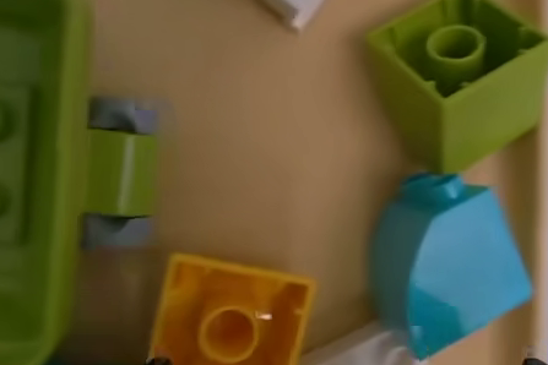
Ignoring left and right, is the orange block at <231, 321> up or down from the large lime-green box-shaped brick at <460, 67> in the picture? -> down
Which horizontal direction does the large lime-green box-shaped brick at <460, 67> take toward the orange block at <231, 321> in this image, right or left? -> left
Quick check: is the large lime-green box-shaped brick at <460, 67> too wide for fingers that open to 1.2 in? Write 1 for yes and 0 for no. -> 1
